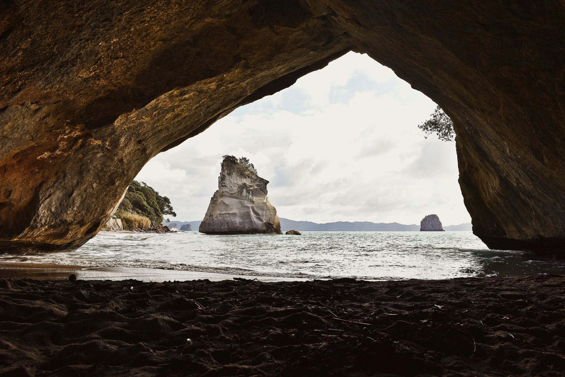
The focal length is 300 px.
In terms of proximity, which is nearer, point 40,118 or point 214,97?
point 40,118

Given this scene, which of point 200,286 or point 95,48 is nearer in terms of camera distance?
point 200,286

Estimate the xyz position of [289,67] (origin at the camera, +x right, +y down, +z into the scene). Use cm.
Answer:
(20, -327, 817)

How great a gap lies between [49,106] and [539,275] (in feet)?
30.4

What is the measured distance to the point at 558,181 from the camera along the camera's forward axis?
5.43 m

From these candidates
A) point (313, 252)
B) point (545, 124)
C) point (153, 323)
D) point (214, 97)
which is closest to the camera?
point (153, 323)

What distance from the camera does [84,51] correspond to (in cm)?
501

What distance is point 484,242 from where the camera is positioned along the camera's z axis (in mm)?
13375

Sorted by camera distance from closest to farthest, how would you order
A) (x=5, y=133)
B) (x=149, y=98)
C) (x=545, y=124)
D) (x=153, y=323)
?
1. (x=153, y=323)
2. (x=545, y=124)
3. (x=5, y=133)
4. (x=149, y=98)

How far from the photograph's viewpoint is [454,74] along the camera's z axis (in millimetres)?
5039

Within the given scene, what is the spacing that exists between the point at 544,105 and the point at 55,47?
717cm

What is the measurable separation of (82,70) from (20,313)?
4326 mm

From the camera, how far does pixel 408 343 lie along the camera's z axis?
2158mm

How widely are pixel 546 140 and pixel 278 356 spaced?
504cm

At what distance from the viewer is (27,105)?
16.9 ft

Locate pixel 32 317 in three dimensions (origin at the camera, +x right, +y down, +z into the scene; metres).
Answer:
(-2.08, 1.07, 2.51)

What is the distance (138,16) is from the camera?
4996 mm

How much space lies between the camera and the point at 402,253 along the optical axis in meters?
11.9

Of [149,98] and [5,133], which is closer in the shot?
[5,133]

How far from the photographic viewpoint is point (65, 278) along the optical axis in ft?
15.8

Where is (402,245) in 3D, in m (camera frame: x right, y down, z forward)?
(7.03, 3.32, 17.67)

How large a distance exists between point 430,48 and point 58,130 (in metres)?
7.06

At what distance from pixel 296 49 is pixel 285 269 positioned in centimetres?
537
